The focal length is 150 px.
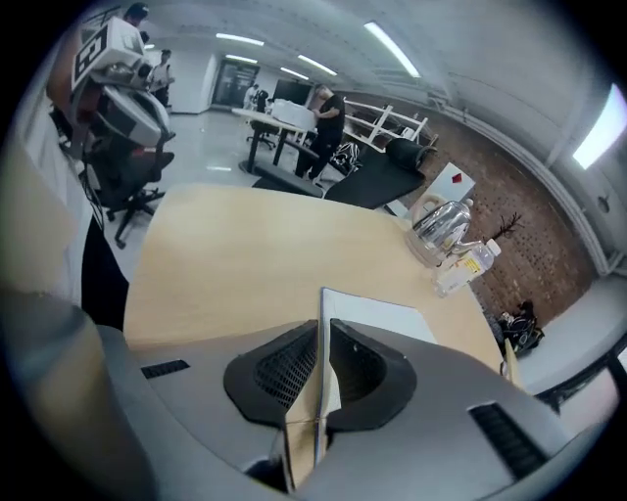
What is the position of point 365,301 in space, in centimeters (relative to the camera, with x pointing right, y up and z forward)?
(7.1, -8.1, 21.3)

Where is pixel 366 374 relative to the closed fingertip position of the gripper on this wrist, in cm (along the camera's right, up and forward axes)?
(3.3, -1.7, -4.1)

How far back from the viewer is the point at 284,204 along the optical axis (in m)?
0.287

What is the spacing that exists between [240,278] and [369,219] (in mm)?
381

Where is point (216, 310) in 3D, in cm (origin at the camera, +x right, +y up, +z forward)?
(-10.3, -6.2, 12.3)

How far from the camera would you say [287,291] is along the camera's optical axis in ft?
0.569

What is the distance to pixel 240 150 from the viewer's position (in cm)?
227.7

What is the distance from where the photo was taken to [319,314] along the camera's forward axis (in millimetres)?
170

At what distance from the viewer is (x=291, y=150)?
300.1cm

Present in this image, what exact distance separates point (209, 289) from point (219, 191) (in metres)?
0.192

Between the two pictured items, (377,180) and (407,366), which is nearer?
(407,366)

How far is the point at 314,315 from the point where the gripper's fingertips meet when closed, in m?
0.066

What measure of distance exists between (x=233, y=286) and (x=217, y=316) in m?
0.037

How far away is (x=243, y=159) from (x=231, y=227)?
8.714 feet

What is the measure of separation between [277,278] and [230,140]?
3698 millimetres

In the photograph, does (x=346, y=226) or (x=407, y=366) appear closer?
(x=407, y=366)

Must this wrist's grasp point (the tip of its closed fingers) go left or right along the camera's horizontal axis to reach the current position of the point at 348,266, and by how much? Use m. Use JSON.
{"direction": "right", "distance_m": 0.056}

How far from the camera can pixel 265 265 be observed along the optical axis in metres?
0.182

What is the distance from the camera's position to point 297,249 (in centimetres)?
22.5

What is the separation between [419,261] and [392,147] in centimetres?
64.2

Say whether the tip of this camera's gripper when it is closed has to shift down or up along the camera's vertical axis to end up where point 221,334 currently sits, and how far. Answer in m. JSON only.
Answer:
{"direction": "down", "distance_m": 0.027}

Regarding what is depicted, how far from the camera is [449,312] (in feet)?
1.001

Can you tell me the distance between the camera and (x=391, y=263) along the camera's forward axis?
0.318 metres

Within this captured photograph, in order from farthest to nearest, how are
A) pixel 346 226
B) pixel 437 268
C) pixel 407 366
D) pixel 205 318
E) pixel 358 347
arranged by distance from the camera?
pixel 437 268 > pixel 346 226 > pixel 205 318 > pixel 358 347 > pixel 407 366

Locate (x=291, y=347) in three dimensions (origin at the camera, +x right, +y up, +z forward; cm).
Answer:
(-1.6, -5.6, 7.4)

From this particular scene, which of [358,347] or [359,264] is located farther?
[359,264]

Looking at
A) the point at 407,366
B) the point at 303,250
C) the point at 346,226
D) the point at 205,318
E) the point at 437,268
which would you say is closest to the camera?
the point at 407,366
